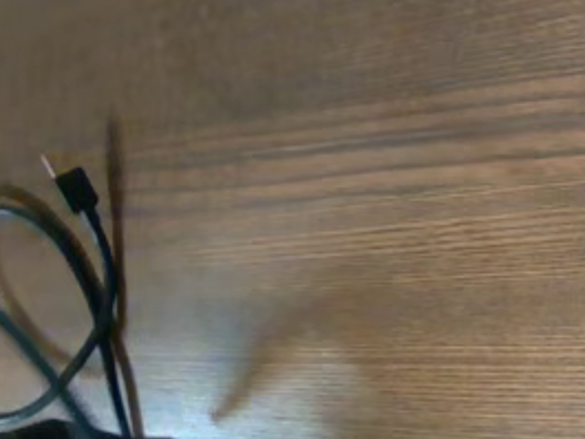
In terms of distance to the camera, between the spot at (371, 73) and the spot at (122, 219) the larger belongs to the spot at (122, 219).
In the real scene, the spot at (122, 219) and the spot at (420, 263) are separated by 0.162 metres, point to point.
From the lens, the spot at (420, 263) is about 0.277 metres away.
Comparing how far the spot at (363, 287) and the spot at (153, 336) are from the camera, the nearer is the spot at (363, 287).
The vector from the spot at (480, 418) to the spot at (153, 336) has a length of 0.169 metres.
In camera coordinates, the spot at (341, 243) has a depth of 0.297 metres.
